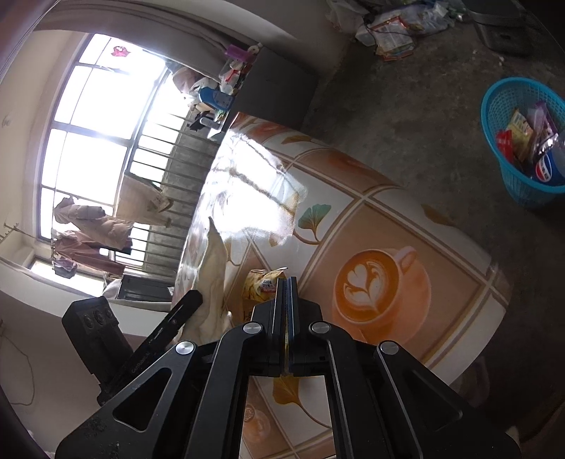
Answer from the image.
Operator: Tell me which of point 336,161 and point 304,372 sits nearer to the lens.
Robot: Point 304,372
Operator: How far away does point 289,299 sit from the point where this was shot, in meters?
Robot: 0.098m
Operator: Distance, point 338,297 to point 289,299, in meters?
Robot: 0.043m
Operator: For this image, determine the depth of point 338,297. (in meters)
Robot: 0.128m
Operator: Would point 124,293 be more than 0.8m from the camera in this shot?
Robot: Yes
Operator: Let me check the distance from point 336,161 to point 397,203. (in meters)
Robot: 0.080m
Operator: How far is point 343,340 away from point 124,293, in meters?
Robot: 2.171m
